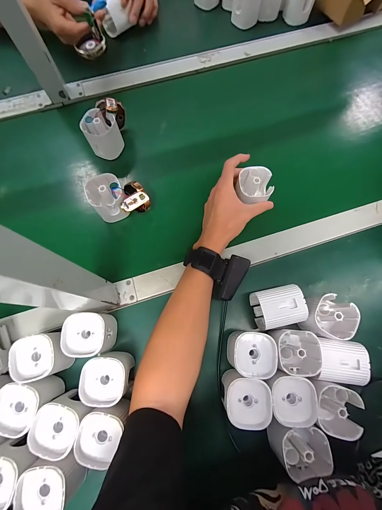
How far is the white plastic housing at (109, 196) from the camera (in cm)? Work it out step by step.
Edge pixels: (97, 175), (115, 222)
Physical size ≈ 8.5 cm
Size in the image = √((115 − 97)² + (222 − 175)²) = 50 px
Focal length ≈ 240 px
Distance from the camera = focal length × physical size / size in the image = 240 × 8.5 / 50 = 40.8 cm
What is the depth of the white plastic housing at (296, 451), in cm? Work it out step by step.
Edge pixels: (270, 447), (330, 447)
Physical size ≈ 7.2 cm
Size in the image = 330 − 270 = 60 px
Distance from the camera = focal length × physical size / size in the image = 240 × 7.2 / 60 = 28.8 cm
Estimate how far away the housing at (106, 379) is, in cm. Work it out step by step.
Edge pixels: (79, 379), (128, 379)
Physical size ≈ 6.6 cm
Size in the image = 128 − 79 = 49 px
Distance from the camera = focal length × physical size / size in the image = 240 × 6.6 / 49 = 32.3 cm
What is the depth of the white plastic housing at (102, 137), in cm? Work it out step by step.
Edge pixels: (89, 109), (117, 158)
Physical size ≈ 10.2 cm
Size in the image = √((117 − 89)² + (158 − 109)²) = 56 px
Distance from the camera = focal length × physical size / size in the image = 240 × 10.2 / 56 = 43.7 cm
